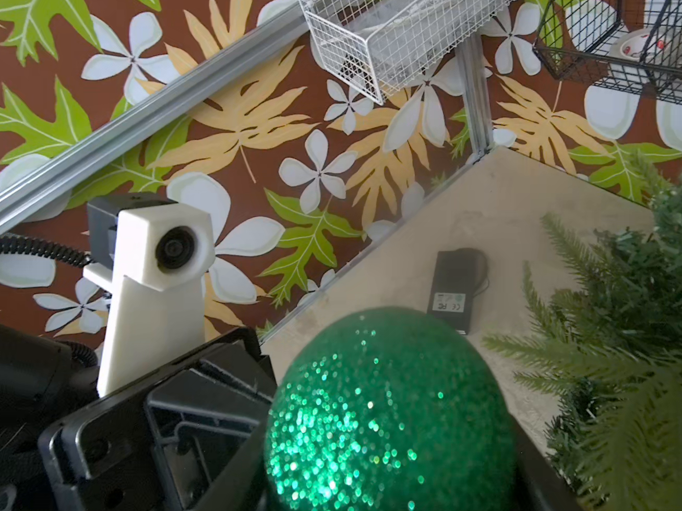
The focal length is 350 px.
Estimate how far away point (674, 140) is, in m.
0.495
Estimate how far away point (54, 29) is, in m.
0.376
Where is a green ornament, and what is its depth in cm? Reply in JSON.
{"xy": [389, 435], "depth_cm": 6.5}
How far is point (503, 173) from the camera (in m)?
0.733
